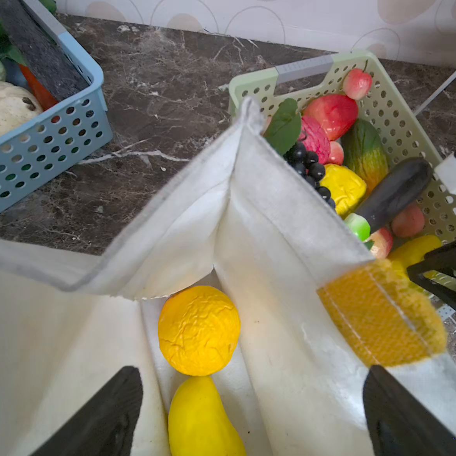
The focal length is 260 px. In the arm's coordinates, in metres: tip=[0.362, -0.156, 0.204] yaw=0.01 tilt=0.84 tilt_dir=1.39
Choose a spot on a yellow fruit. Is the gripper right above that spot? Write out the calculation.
Yellow fruit: pixel (198, 324)
Where the gripper would land: (215, 359)
Error right in the picture ≈ -0.016 m
Error up in the picture ≈ 0.025 m
Picture right, in the arm's axes = (cos(yaw), sin(yaw)) = (cos(0.01), sin(0.01)) = (1.000, 0.010)
Picture up, in the arm's axes = (-sin(yaw), cos(yaw)) = (-0.010, 1.000)
Move = error right × picture right + error up × picture up = -0.016 × (1.000, 0.010) + 0.025 × (-0.010, 1.000) = (-0.016, 0.025) m
Target = tip + move = (0.362, -0.156) + (-0.016, 0.025) = (0.346, -0.131) m
Length of the move = √((-0.016)² + 0.025²) = 0.030 m
Lined up (within 0.02 m)? 0.030 ≥ 0.02, so no
